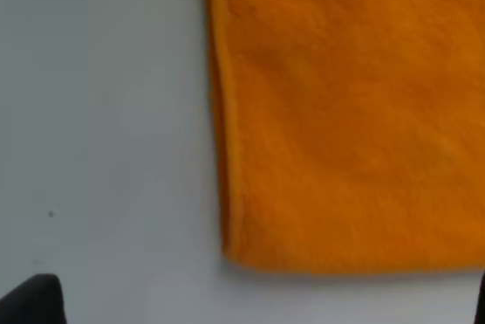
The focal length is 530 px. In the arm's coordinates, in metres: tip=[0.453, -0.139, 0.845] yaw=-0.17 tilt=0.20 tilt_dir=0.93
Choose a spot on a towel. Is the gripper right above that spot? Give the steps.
Towel: at (369, 95)
Spot straight below the gripper: (230, 162)
Offset right in the picture ≈ 0.061 m
Offset up in the picture ≈ 0.028 m
Picture right, in the arm's axes = (cos(yaw), sin(yaw)) = (cos(-0.17), sin(-0.17)) = (0.986, -0.169)
Picture up, in the arm's axes = (-sin(yaw), cos(yaw)) = (0.169, 0.986)
Move = offset right * picture right + offset up * picture up = 0.061 * (0.986, -0.169) + 0.028 * (0.169, 0.986) = (0.065, 0.017) m
Target = tip + move = (0.453, -0.139) + (0.065, 0.017) = (0.518, -0.122) m
Length of the move = sqrt(0.065^2 + 0.017^2) = 0.067 m
Lined up (within 0.02 m)? 0.067 >= 0.02, so no
